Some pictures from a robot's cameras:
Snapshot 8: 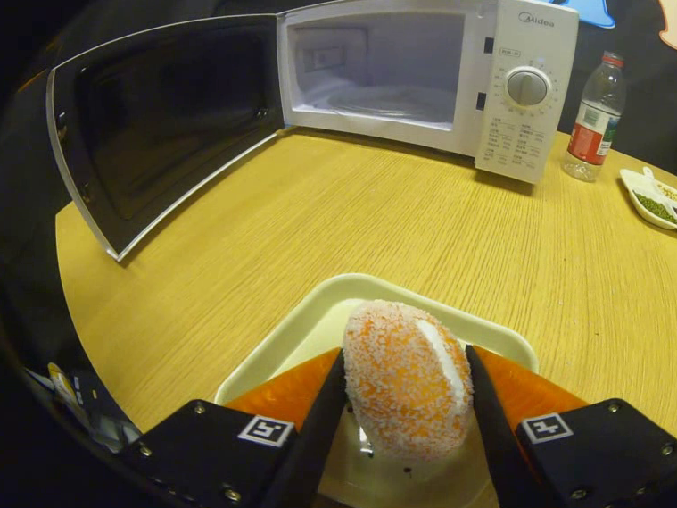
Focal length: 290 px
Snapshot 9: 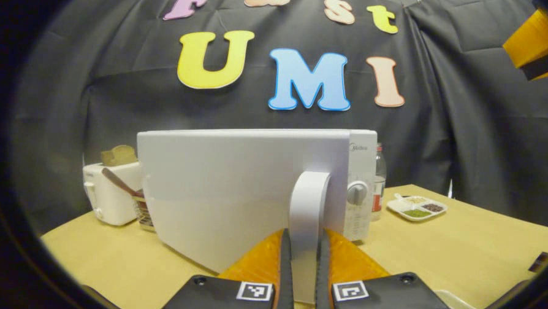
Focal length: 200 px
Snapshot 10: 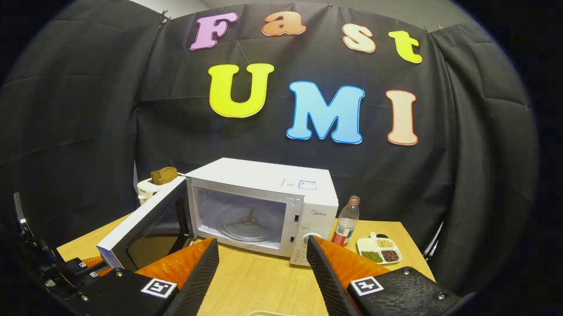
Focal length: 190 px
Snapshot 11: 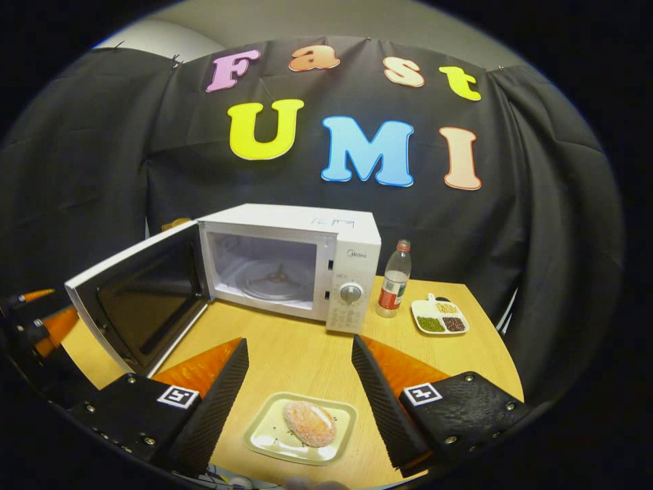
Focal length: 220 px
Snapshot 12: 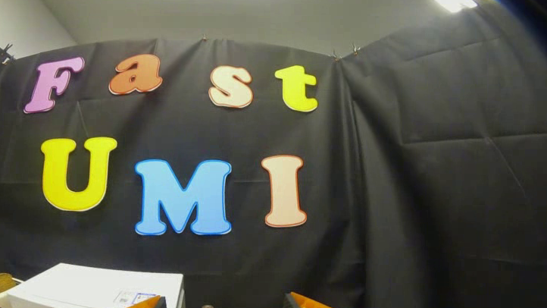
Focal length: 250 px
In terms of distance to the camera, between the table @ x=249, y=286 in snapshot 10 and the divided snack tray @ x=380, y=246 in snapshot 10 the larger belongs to the divided snack tray.
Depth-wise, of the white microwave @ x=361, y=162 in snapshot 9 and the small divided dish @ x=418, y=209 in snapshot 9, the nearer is the white microwave.
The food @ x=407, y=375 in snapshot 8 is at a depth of 10.6 centimetres.
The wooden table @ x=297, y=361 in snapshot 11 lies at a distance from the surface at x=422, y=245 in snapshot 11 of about 65.3 centimetres.
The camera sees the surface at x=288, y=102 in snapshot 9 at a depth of 79.0 centimetres.
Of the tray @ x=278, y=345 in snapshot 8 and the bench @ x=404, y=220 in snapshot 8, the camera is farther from the bench.
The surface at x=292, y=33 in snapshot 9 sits 76.5 centimetres from the camera.
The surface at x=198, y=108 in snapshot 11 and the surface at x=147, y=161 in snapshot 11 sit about 38.6 centimetres from each other.
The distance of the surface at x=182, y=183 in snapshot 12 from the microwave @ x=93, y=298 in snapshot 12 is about 54.9 centimetres.
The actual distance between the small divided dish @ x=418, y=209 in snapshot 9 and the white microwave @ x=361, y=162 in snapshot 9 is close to 34.8 centimetres.
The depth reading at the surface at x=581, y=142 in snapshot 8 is 25.4 centimetres.
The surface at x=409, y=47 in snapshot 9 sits 79.4 centimetres from the camera.
